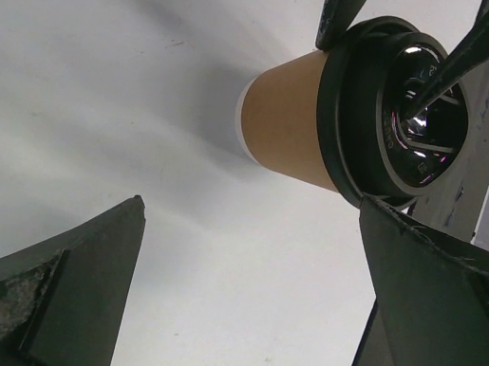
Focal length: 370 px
If we cropped this photo down to only its left half, would the lid at (413, 115) still be in it? no
Were the wrist camera rolled upside down about its lens axis, would the lidded cup at (285, 128) show up to the right or left of the lid at (413, 115)? right
